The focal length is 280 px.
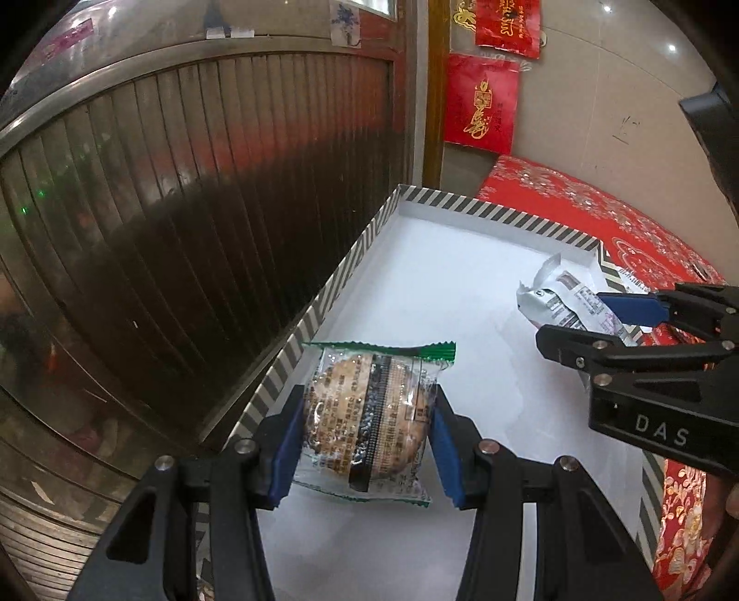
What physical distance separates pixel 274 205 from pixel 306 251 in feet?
0.34

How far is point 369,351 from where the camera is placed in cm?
11.0

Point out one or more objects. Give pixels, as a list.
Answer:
- clear cookie pack (365, 416)

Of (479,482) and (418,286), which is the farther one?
(418,286)

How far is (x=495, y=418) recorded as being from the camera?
13.9 cm

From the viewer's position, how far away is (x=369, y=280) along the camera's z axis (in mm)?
214

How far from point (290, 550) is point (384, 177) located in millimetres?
607

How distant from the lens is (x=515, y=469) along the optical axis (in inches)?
2.51

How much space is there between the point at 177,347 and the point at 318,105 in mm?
349

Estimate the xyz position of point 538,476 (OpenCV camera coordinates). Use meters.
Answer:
(0.052, 0.048, 0.064)

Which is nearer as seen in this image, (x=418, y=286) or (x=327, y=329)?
(x=327, y=329)

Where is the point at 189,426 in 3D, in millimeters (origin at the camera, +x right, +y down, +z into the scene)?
(-224, 137, 293)

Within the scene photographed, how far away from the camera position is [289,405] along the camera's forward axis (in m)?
0.10

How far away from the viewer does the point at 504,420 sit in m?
0.14

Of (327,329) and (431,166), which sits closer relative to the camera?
(327,329)

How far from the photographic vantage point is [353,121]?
1.232 feet

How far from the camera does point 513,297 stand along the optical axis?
203 millimetres

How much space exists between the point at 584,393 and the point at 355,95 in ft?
1.59
